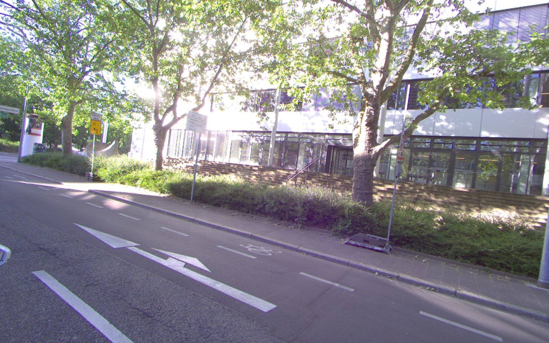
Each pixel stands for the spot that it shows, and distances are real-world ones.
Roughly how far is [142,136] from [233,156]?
14.8 m

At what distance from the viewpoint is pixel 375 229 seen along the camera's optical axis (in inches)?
307

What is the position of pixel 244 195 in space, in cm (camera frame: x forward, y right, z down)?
(1062, -119, 59)

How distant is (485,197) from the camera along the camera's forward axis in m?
13.1

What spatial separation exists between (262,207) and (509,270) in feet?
22.1

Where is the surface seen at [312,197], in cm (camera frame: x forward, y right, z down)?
(900, 117, 56)

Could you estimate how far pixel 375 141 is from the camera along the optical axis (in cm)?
869

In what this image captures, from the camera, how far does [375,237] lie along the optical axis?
7.36 meters

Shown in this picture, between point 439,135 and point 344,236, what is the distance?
14052mm

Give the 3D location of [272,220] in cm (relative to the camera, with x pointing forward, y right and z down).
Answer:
(942, -10, 132)

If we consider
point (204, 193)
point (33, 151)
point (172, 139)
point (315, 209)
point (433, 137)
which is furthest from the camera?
point (172, 139)

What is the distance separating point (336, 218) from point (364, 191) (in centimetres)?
123

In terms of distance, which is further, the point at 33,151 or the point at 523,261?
the point at 33,151

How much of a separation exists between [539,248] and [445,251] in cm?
189

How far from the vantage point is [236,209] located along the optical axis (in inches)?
413

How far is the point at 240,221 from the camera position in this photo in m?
9.05

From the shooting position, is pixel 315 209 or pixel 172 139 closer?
pixel 315 209

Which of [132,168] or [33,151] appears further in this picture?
[33,151]

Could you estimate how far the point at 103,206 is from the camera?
889 centimetres

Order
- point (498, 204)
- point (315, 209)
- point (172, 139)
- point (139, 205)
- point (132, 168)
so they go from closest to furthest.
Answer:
point (315, 209) → point (139, 205) → point (498, 204) → point (132, 168) → point (172, 139)

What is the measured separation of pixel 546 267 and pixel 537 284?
41 centimetres

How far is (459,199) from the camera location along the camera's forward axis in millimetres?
13315

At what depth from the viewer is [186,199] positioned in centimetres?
1195
